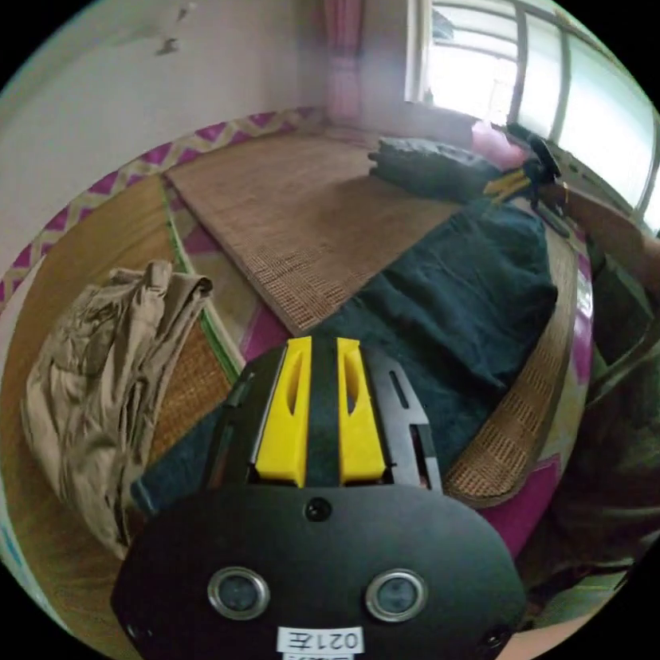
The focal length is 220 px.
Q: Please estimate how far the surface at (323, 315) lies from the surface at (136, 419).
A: 13.5 inches
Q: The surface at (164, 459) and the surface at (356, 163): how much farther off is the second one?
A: 26.0 inches
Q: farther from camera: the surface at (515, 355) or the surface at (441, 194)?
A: the surface at (441, 194)
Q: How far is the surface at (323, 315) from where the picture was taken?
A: 15.0 inches
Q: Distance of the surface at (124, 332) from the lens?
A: 10.2 inches
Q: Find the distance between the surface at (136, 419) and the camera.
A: 9.4 inches
